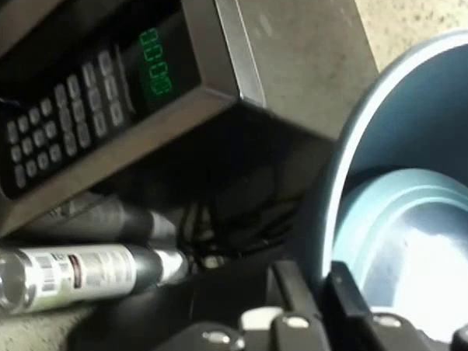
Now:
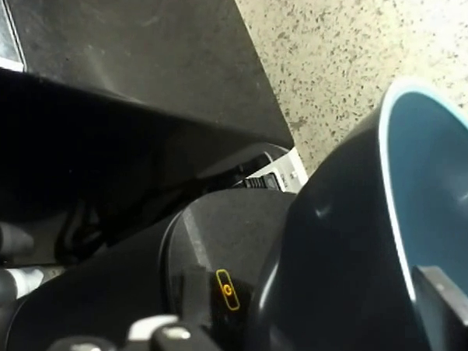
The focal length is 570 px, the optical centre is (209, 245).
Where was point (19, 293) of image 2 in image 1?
[165, 274]
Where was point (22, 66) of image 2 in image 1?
[263, 101]
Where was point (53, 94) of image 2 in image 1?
[274, 123]
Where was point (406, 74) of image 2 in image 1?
out of view
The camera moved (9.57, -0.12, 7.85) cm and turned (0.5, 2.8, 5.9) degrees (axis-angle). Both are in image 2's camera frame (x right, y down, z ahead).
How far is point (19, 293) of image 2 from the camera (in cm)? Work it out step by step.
Same point in image 1: (165, 274)
Lens distortion: small
Without the rotation = (165, 274) rotated by (-0.5, -2.8, -5.9) degrees = (140, 285)
Shift in x = 140 - 19 = 121 px
Pixels from centre = 140 - 209 = -69 px
Depth = (focal length * move right - pixels from centre * move ahead) / shift = (570 * 9.57 - (-69) * 7.85) / 121 = (5454.9 - (-541.65)) / 121 = 5996.55 / 121 = 49.6 cm
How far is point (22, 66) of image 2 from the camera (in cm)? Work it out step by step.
Same point in image 1: (263, 101)
Lens distortion: small
Without the rotation = (263, 101) rotated by (-0.5, -2.8, -5.9) degrees = (220, 103)
Shift in x = 220 - 22 = 198 px
Pixels from centre = 220 - 209 = 11 px
Depth = (focal length * move right - pixels from centre * move ahead) / shift = (570 * 9.57 - 11 * 7.85) / 198 = (5454.9 - 86.35) / 198 = 5368.55 / 198 = 27.1 cm
